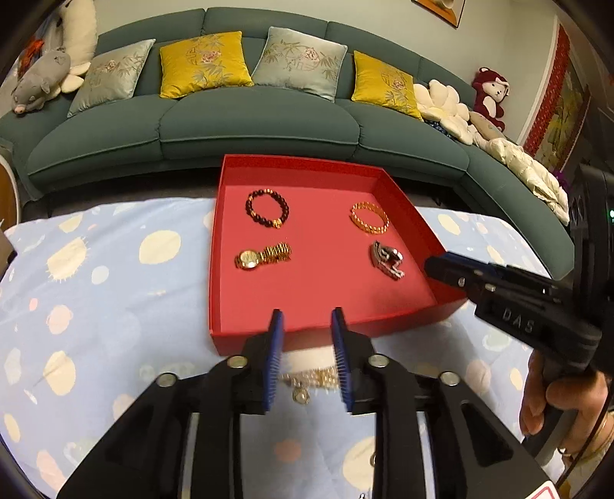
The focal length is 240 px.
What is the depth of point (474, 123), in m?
1.265
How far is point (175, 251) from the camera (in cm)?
22.2
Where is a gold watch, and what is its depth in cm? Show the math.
Location: (248, 258)
Edge pixels: (235, 262), (291, 250)
Apparent size = √((291 - 235)² + (262 - 250)²) = 57 px
Real size ≈ 5.6 cm
Distance from the camera = focal length · real size / apparent size = 240 · 5.6 / 57 = 23.6 cm
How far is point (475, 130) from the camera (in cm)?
126.4
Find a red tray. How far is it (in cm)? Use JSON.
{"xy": [329, 272], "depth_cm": 24.7}
